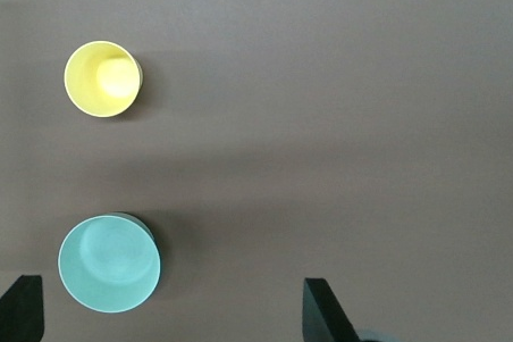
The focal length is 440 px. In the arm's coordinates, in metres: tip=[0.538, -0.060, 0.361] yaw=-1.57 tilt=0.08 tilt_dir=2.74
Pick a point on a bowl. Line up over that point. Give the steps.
Bowl: at (110, 264)
Where the gripper would land: (204, 122)
Gap right in the image ≈ -0.116 m
Gap up in the image ≈ -0.171 m
Image right, in the arm's axes = (cos(yaw), sin(yaw)) = (cos(-1.57), sin(-1.57)) = (0.001, -1.000)
Image up, in the arm's axes = (-sin(yaw), cos(yaw)) = (1.000, 0.001)
Move = gap right × image right + gap up × image up = -0.116 × (0.001, -1.000) + (-0.171) × (1.000, 0.001) = (-0.171, 0.116) m
New position = tip + move = (0.538, -0.060) + (-0.171, 0.116) = (0.367, 0.056) m
Length of the move = √((-0.171)² + 0.116²) = 0.207 m
Lined up before moving (within 0.02 m)? 0.207 ≥ 0.02, so no
